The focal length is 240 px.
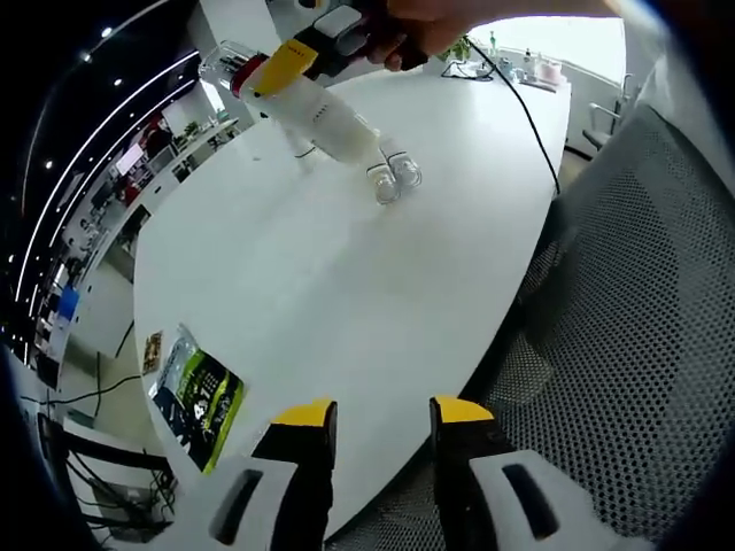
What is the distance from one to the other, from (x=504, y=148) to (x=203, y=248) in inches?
19.38

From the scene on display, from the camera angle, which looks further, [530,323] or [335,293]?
[335,293]

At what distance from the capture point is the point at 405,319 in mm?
181

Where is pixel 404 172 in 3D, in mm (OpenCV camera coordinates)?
(29, -132, 250)

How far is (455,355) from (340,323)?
92mm

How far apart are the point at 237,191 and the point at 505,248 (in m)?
0.47

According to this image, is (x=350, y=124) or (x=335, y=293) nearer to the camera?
(x=350, y=124)

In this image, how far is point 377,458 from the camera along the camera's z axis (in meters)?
0.13

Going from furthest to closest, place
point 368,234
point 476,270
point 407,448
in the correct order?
1. point 368,234
2. point 476,270
3. point 407,448

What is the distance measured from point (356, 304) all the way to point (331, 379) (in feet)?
0.21

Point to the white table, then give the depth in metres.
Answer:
(345, 287), 0.209 metres

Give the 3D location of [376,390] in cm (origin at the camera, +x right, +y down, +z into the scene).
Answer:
(-0.2, 7.0, 15.8)

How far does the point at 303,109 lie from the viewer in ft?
0.42

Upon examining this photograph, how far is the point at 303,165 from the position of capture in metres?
0.34

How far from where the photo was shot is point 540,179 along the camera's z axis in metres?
0.23

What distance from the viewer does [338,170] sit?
323 millimetres

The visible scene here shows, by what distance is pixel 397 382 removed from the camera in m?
0.16

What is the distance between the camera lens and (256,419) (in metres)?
0.16
